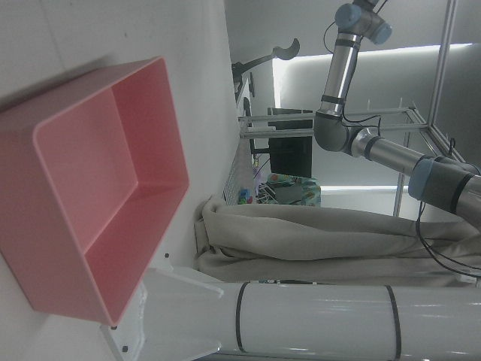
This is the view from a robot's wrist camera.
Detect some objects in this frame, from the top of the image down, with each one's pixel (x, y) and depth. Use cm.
1. pink plastic box: [93, 174], 52.0 cm
2. beige cloth: [240, 243], 96.6 cm

